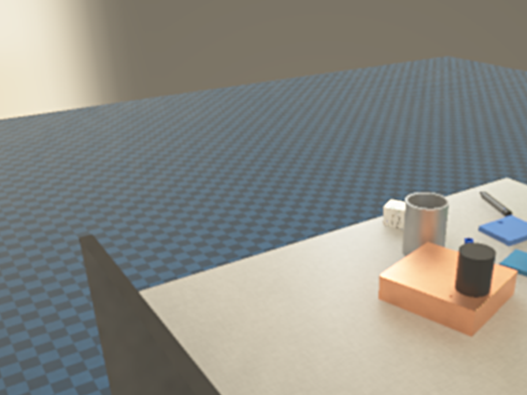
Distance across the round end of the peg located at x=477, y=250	5 centimetres
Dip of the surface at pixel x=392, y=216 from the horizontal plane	89°
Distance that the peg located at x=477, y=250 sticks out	6 centimetres
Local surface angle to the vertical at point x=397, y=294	0°
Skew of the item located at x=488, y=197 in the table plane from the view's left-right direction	81°
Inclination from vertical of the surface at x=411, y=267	90°
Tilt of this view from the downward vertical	68°
